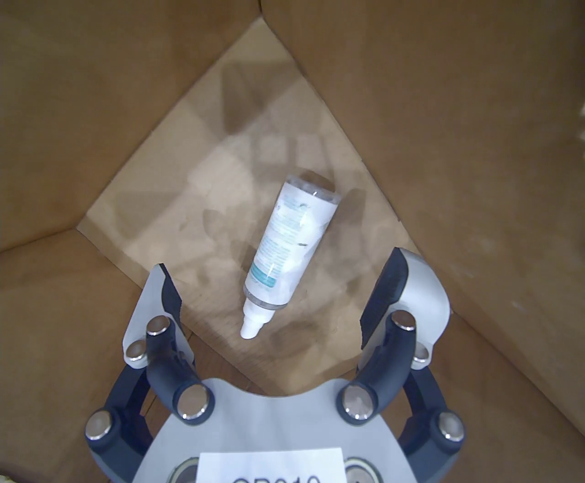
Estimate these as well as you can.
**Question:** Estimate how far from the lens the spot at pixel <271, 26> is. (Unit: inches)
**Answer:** 5.1

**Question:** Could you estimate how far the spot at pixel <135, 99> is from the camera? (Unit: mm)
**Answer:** 110

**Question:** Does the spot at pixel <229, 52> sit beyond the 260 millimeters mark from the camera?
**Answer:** No.

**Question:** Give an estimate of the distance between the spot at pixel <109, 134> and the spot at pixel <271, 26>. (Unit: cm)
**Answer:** 11.8

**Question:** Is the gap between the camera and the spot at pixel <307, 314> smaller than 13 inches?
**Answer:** Yes.

